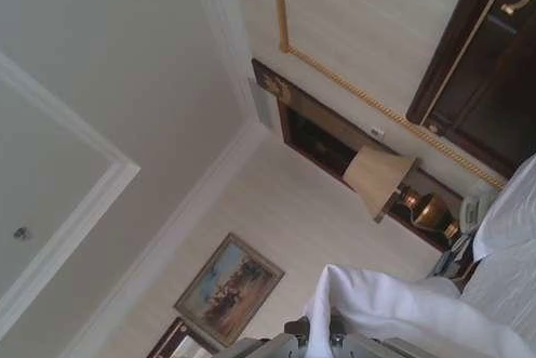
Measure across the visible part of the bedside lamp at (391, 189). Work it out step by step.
Physical span ~ 57.5 cm
Opposite edges: (343, 176), (443, 203)
Apparent span = sqrt((443 - 343)**2 + (203 - 176)**2) = 104 px
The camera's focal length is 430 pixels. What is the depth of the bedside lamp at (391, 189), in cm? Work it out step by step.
Depth = focal length * physical span / apparent span = 430 * 57.5 / 104 = 237.7 cm
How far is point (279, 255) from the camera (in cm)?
368.0
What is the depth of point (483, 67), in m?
1.443
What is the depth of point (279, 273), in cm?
364.2
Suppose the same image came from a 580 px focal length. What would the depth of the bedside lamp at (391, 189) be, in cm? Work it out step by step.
Depth = focal length * physical span / apparent span = 580 * 57.5 / 104 = 320.7 cm
